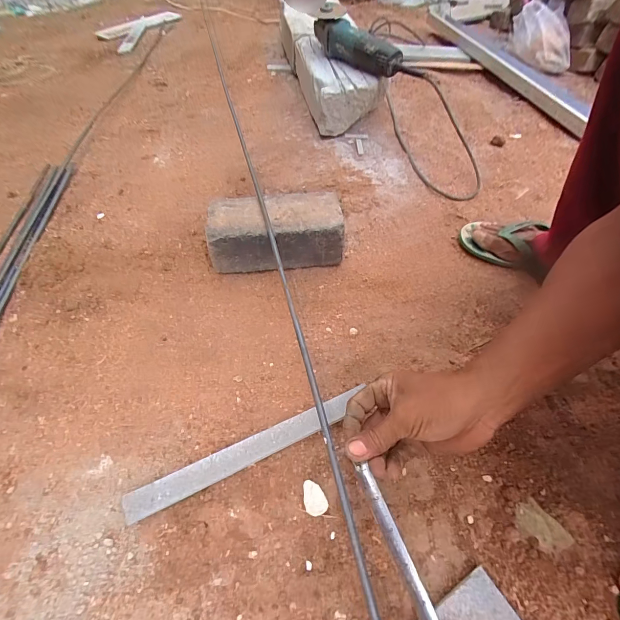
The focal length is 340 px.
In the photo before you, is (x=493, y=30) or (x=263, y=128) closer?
(x=263, y=128)

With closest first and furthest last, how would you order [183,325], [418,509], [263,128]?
[418,509]
[183,325]
[263,128]

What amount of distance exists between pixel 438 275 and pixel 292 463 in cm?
38.7

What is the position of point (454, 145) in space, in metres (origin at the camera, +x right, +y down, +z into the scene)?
(0.352, -0.399, 0.833)

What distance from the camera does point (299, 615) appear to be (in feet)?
1.079

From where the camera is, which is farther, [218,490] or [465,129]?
[465,129]

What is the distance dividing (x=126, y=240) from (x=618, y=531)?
30.91 inches

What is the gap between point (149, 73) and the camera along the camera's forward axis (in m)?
1.069

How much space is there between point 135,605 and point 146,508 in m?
0.084

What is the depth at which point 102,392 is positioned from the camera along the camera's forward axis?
455mm

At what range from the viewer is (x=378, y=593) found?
33.6cm

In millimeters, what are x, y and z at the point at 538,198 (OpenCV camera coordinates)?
(483, -237, 725)

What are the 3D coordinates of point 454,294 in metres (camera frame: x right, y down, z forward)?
(0.241, -0.026, 0.568)

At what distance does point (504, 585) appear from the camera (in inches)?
13.30

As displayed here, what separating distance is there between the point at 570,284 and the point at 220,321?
1.368 feet

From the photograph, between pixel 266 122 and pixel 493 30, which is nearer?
pixel 266 122

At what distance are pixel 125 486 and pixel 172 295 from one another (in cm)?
26.5

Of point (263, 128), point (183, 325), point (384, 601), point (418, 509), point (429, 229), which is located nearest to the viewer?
point (384, 601)

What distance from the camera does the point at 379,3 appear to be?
1795 millimetres

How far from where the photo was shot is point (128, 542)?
1.197ft

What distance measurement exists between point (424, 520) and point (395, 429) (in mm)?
141

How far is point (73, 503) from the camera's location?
1.267 ft

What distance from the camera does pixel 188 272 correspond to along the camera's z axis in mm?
556
